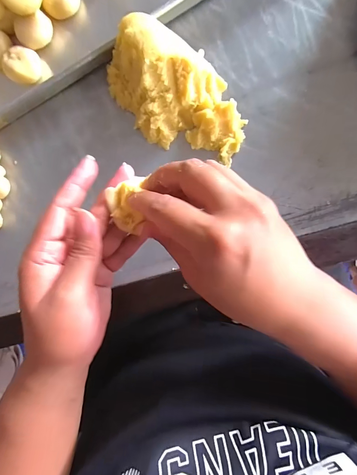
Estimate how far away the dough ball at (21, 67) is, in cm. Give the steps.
Edges: (1, 65), (42, 65)
Physical size ≈ 4.5 cm
Size in the image = 42 - 1 = 41 px
Focal length ≈ 270 px
Depth = focal length * physical size / size in the image = 270 * 4.5 / 41 = 29.6 cm
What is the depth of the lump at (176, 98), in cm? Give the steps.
Edges: (112, 52), (242, 142)
Physical size ≈ 15.2 cm
Size in the image = sqrt((242 - 112)^2 + (142 - 52)^2) = 158 px
Depth = focal length * physical size / size in the image = 270 * 15.2 / 158 = 26.0 cm
